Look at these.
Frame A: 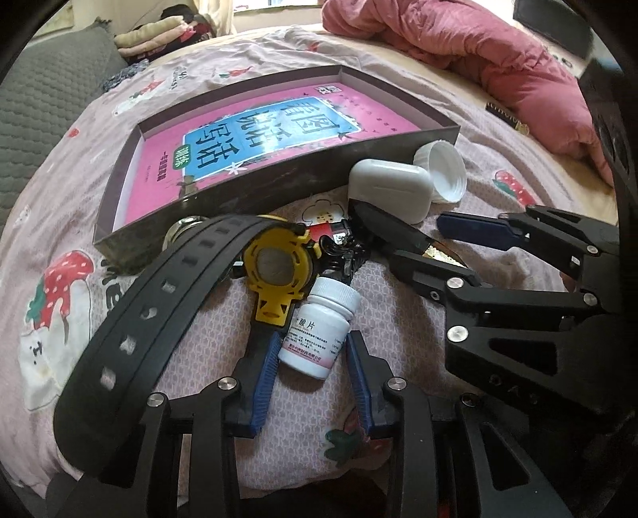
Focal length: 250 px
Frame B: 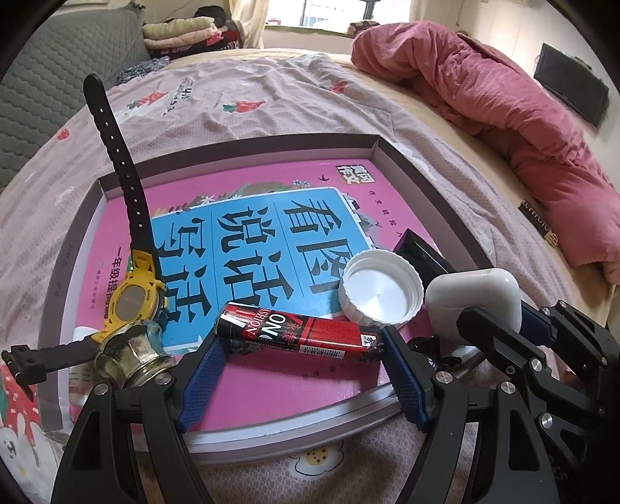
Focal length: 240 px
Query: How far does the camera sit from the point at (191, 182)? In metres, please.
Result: 0.197 m.
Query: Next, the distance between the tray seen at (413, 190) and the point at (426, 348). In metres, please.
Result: 0.145 m.
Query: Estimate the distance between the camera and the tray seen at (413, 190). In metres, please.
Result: 0.197 m.
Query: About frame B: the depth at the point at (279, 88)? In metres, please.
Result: 0.376 m.
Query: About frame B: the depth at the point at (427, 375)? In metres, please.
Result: 0.075 m.
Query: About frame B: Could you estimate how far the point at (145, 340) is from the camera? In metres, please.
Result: 0.094 m.
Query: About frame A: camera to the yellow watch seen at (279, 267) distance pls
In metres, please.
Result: 0.129 m.
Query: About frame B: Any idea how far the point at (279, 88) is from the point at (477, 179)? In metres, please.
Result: 0.398 m.
